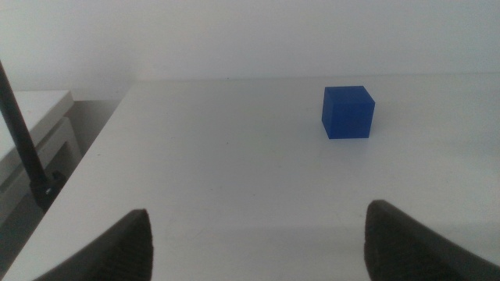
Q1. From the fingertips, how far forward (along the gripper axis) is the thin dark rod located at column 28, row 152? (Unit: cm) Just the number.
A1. 31.4

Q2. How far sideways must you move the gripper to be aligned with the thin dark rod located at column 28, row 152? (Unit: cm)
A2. left 28.2

